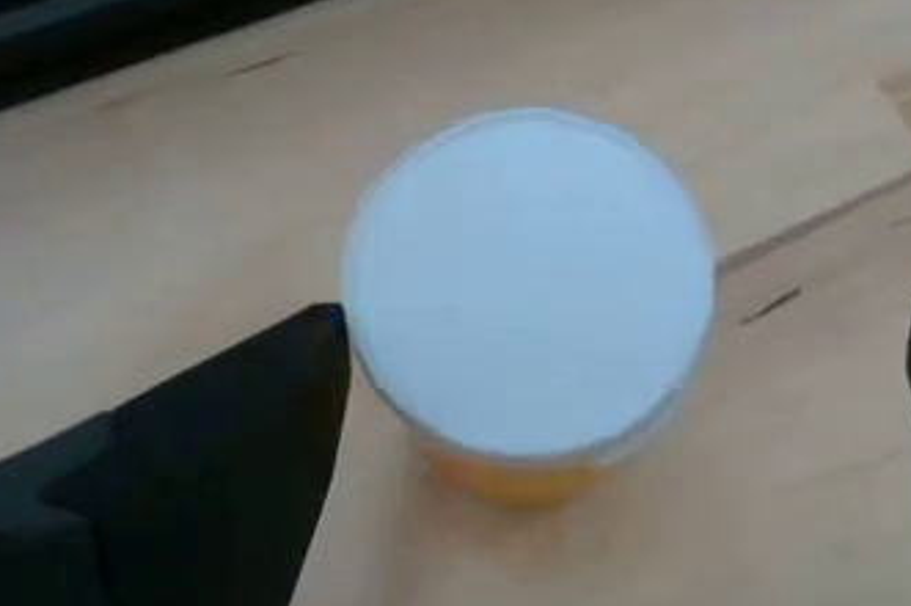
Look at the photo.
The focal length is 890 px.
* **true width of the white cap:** 4.4 cm
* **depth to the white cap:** 10.6 cm
